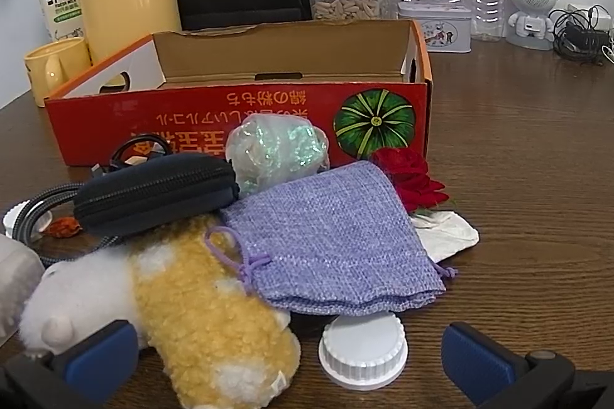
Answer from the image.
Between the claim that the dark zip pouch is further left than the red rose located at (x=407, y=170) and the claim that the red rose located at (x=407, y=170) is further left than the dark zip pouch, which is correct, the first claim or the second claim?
the first claim

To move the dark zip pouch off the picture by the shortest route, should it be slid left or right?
left

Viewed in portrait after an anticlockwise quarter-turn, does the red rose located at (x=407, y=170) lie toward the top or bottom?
top

